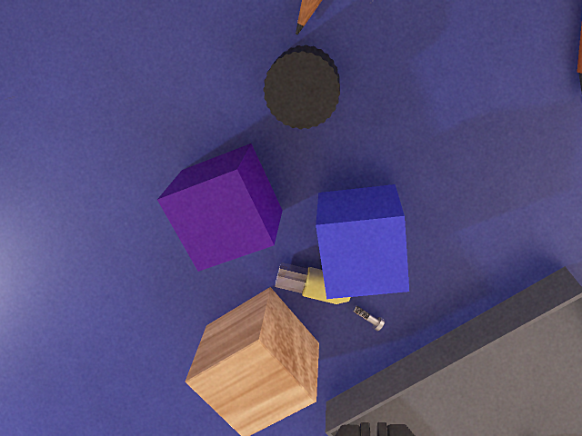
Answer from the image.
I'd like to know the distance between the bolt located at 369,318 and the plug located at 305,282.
1.7 in.
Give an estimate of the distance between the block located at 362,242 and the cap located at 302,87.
2.8 in.
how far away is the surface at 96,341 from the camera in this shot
12.0 in.
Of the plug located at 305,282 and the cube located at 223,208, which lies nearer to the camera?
The cube.
